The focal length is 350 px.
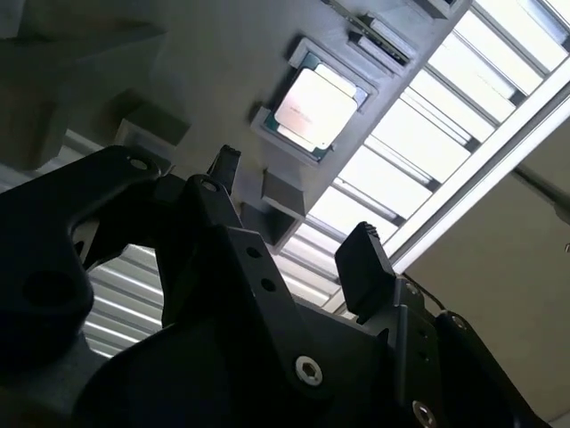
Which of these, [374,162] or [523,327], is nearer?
[374,162]

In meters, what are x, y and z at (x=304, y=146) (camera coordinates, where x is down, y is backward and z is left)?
(-0.044, -0.235, -0.013)

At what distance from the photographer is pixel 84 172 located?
84 millimetres

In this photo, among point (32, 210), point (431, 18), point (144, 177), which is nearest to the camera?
point (32, 210)

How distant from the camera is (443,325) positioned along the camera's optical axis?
10.7cm

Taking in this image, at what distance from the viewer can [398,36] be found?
21.0cm

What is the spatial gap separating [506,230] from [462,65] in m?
1.326

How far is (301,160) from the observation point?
0.830 ft

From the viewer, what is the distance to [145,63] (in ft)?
0.663

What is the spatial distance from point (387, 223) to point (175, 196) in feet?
0.740

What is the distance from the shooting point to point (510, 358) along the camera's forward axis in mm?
1763

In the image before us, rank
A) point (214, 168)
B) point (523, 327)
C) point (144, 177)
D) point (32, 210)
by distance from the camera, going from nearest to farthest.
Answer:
point (32, 210)
point (144, 177)
point (214, 168)
point (523, 327)

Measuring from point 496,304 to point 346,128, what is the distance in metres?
1.642

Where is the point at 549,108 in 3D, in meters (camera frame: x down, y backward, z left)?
(-0.074, -0.244, -0.186)

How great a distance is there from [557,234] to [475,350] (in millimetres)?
1592

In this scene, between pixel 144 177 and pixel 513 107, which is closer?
pixel 144 177

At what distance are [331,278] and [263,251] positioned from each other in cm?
24.8

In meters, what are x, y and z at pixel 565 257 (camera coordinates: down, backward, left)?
(0.175, -1.394, -1.127)

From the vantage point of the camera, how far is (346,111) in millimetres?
222

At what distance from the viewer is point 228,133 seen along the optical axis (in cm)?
24.2

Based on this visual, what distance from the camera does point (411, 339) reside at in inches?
3.44

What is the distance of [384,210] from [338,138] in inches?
3.15

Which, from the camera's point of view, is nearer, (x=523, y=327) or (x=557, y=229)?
(x=557, y=229)
